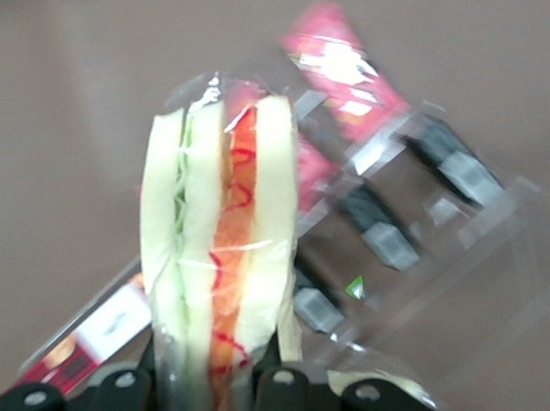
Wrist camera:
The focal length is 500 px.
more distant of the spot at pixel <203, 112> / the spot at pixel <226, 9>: The spot at pixel <226, 9>.
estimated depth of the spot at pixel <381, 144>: 50.0 centimeters.
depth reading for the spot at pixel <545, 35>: 48.1 centimeters.
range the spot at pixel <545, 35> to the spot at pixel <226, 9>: 32.1 centimeters.
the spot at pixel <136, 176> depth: 54.8 centimeters.
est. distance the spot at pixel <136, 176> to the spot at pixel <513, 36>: 41.8 centimeters.
